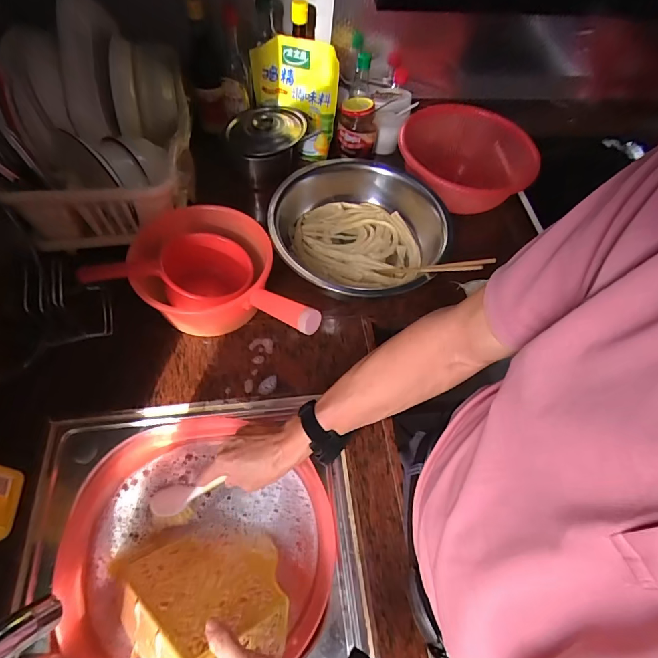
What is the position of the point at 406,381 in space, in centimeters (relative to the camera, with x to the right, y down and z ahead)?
(8.5, 5.8, 42.9)

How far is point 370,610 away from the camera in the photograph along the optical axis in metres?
0.487

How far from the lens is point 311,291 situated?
700 mm

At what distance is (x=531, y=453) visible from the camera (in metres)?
0.269

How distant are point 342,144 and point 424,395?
0.671 meters

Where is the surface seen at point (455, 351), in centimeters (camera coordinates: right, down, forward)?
(13.1, 2.3, 40.2)

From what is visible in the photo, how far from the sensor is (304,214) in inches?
30.62

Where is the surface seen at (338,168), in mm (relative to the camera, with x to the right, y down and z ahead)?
(18, -323, 782)

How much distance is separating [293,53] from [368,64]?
7.28 inches

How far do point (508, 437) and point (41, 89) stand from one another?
0.793m

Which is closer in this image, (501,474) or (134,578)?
(501,474)

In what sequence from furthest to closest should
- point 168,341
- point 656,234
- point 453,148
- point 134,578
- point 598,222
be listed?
point 453,148 → point 168,341 → point 134,578 → point 598,222 → point 656,234

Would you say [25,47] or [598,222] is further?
[25,47]

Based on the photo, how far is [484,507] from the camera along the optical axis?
304 millimetres

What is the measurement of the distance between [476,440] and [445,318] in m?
0.125

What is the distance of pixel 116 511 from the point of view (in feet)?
1.818

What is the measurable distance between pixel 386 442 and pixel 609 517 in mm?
384

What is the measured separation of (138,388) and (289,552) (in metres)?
0.345

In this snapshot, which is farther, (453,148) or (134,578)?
(453,148)

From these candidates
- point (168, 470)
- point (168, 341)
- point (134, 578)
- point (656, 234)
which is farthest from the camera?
point (168, 341)

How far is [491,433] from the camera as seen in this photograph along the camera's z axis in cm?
32.7

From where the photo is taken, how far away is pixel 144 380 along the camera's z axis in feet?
2.081

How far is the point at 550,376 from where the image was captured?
261 mm
